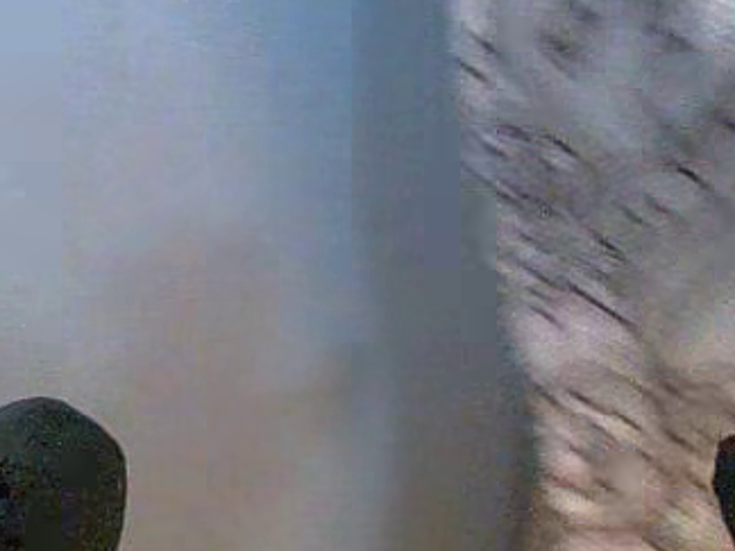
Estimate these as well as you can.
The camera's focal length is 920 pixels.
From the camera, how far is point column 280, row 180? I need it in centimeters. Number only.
35.3

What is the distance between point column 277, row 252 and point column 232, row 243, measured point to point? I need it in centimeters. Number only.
1.9

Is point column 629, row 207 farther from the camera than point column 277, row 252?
no

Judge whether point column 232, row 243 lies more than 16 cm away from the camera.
yes

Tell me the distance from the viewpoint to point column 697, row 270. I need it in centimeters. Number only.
16.8

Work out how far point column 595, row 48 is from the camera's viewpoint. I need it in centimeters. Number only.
16.1

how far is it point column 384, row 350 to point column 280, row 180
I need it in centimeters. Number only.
10.1

